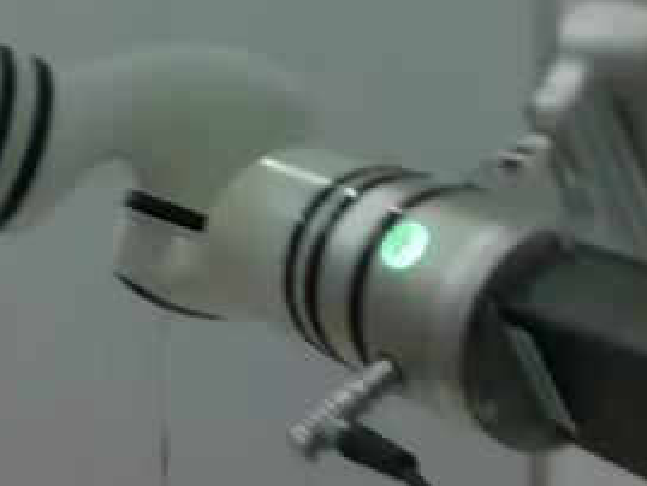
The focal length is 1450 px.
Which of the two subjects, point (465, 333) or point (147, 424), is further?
point (147, 424)

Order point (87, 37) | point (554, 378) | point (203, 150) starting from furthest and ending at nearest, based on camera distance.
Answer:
point (87, 37) → point (203, 150) → point (554, 378)

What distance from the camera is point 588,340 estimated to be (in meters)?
0.38

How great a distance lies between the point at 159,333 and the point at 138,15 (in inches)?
12.17

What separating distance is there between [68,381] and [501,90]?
0.51 m

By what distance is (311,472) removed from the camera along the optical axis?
4.697 feet

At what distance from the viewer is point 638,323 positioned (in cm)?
37.0

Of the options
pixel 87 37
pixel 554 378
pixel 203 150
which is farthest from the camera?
pixel 87 37

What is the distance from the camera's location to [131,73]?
1.649ft

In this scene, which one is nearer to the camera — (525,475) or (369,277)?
(369,277)

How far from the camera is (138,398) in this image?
55.72 inches

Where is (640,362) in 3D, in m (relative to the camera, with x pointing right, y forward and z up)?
(0.078, 0.364, -0.029)

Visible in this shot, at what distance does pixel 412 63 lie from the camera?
1.41 metres

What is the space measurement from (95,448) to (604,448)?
107.2 centimetres

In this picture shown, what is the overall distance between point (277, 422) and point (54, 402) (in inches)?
8.60

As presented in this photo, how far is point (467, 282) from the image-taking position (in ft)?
1.33

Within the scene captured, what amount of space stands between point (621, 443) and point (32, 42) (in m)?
1.09

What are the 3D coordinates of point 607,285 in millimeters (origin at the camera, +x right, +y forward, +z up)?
(74, 387, -11)

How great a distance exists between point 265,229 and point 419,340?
7.9 cm

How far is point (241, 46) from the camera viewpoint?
1401 mm

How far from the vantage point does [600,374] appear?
382 millimetres

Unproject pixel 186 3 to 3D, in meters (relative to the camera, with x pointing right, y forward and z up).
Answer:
(-0.133, 1.396, 0.232)

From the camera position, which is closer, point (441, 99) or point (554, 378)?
point (554, 378)
